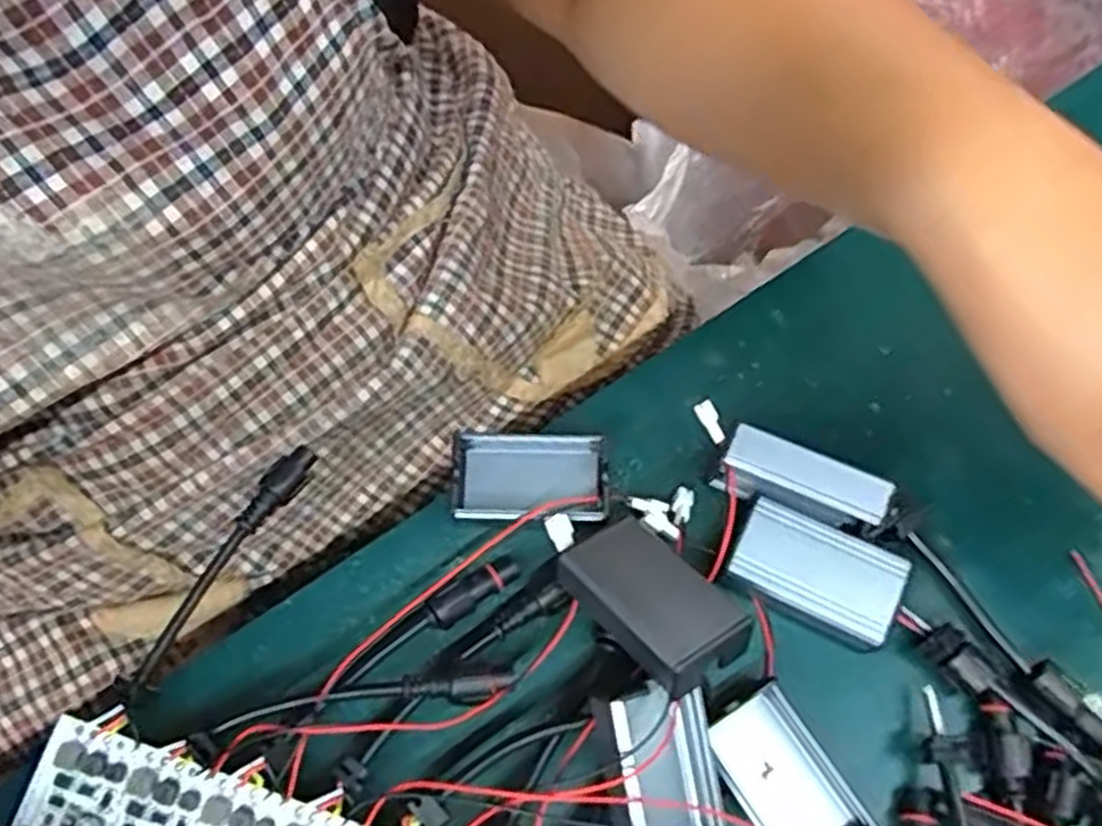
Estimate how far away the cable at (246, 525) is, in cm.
26.7
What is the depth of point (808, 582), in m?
0.256
